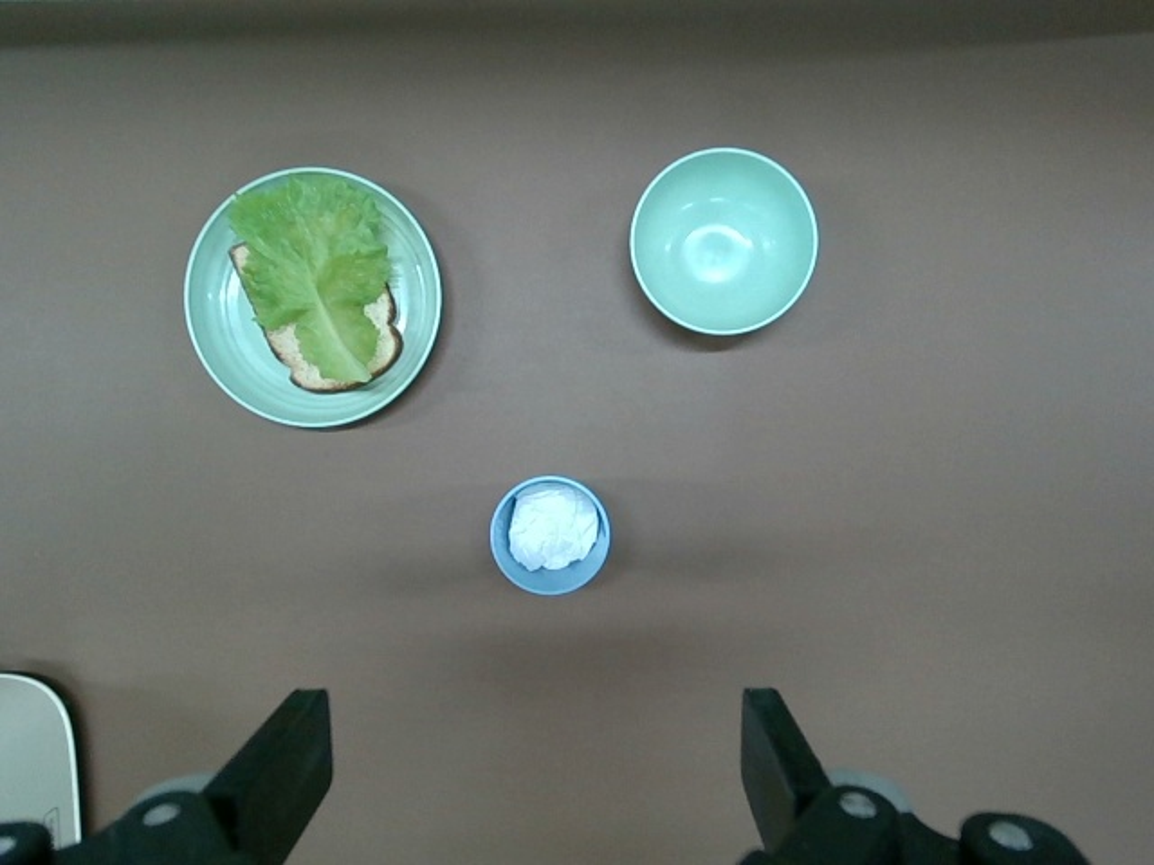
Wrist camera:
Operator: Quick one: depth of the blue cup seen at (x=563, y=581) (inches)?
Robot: Approx. 20 in.
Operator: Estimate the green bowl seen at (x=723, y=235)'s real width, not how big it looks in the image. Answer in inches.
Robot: Approx. 5 in.
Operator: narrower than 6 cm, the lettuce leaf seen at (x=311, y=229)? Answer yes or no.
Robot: No.
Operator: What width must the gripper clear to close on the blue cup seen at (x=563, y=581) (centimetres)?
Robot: Approx. 9 cm.
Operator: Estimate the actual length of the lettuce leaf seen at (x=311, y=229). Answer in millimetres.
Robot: Approx. 158 mm.
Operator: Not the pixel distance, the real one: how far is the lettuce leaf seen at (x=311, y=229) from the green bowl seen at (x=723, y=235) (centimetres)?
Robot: Approx. 32 cm.
